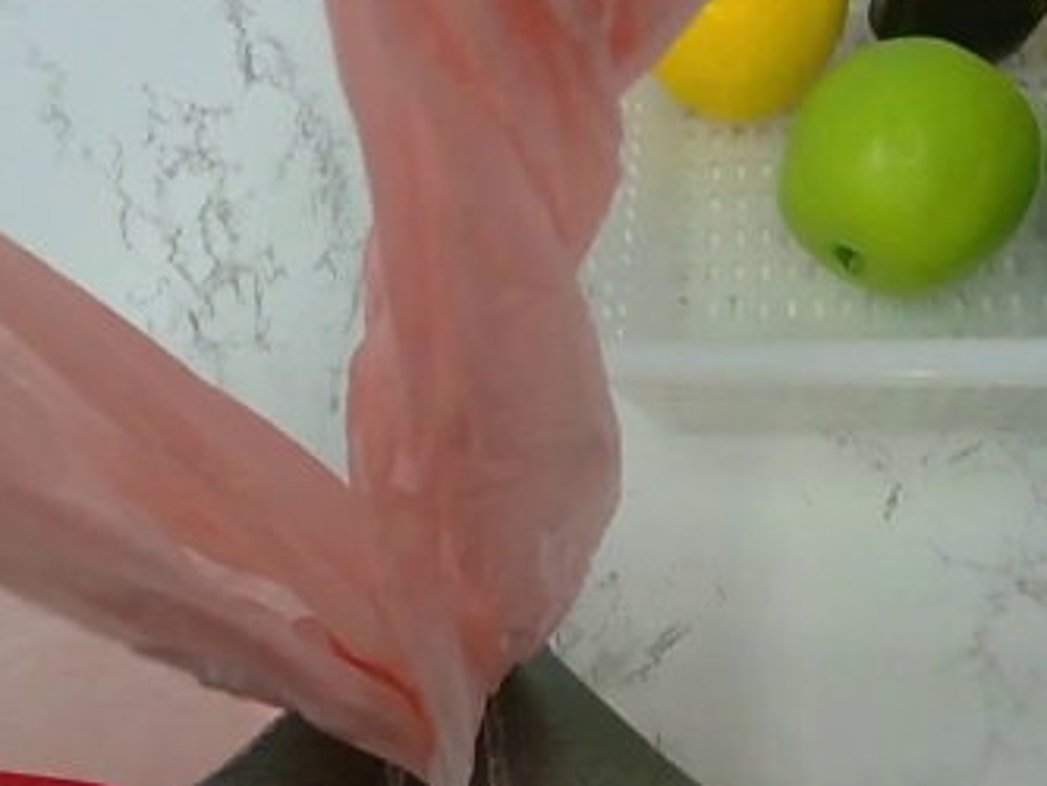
Q: With col = 1 - int(2 * x / width), which index would the yellow fruit at pixel <743, 61> get, column 0 or column 1?
A: Column 0.
Q: If the robot grabbed at the view's centre and missed the green apple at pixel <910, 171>, on which side of the green apple did that attempt land, left or right?
A: Left.
Q: Going by the picture, should the green apple be shifted right or left to make it more off-centre?
A: Right.
